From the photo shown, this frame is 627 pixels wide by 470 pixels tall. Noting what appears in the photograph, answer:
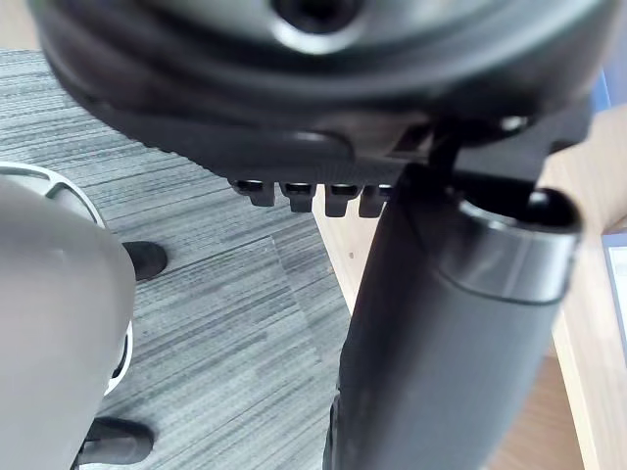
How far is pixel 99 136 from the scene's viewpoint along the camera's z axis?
1.636 ft

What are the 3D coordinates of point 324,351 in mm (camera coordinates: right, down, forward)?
(-2, 238, 689)

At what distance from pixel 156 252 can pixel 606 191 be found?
680mm

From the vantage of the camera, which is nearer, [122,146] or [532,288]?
[532,288]

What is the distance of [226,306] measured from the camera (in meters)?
0.588

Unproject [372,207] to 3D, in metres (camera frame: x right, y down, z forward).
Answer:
(0.020, -0.019, 0.125)

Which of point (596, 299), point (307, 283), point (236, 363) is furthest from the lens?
point (307, 283)

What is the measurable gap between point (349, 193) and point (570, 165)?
34.0 cm

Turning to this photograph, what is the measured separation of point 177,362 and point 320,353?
300 mm

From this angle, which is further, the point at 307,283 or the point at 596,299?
the point at 307,283

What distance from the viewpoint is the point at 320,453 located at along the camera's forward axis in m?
0.678

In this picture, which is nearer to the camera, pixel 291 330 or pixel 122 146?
pixel 122 146

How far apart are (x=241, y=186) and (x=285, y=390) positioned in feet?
2.078

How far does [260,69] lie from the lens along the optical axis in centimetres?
3.9

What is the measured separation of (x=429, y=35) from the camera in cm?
3.6

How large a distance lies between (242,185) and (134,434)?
60.2 centimetres

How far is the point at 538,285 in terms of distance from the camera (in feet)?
0.133

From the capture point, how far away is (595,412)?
333 mm

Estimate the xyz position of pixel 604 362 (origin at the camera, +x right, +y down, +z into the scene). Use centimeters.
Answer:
(33.7, 13.5, 34.6)

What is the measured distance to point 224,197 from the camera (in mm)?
592

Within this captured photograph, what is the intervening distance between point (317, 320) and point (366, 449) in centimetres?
63.5

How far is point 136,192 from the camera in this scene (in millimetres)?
522

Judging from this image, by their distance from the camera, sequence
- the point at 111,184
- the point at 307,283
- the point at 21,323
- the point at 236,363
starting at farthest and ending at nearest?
the point at 307,283 → the point at 236,363 → the point at 111,184 → the point at 21,323
